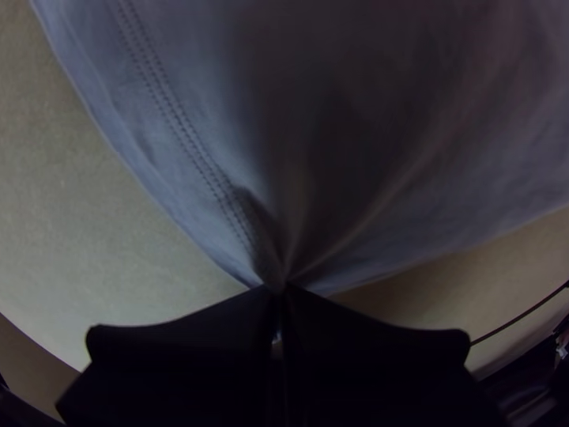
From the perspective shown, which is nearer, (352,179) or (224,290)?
(352,179)

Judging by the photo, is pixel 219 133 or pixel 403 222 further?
pixel 403 222

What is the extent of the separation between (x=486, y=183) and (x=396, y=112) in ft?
0.166

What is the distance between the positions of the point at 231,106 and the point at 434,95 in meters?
0.060

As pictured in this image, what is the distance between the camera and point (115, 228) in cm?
9.6

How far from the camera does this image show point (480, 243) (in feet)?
0.349

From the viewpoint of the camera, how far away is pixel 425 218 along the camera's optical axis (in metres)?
0.095

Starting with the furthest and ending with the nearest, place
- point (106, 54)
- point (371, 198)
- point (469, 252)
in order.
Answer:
point (469, 252) > point (371, 198) > point (106, 54)

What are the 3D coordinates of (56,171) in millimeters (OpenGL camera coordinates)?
(-89, 17, -78)

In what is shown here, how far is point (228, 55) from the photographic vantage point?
0.061m

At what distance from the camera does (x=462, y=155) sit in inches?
3.17

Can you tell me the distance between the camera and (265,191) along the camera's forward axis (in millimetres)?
85

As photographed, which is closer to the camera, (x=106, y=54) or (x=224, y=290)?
(x=106, y=54)

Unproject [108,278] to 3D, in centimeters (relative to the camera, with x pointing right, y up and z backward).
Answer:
(-8.7, -3.2, -11.3)

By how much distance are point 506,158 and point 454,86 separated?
0.039 meters

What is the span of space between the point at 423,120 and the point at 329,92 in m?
0.031

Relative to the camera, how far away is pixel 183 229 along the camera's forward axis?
0.310 feet

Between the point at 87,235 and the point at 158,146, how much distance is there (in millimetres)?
61

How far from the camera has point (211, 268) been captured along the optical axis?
109mm

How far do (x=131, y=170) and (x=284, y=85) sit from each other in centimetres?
5.6

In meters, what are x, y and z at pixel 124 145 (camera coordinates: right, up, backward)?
(-0.050, 0.022, -0.074)

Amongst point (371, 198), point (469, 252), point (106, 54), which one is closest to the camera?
point (106, 54)

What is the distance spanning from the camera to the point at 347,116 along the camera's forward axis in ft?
0.240
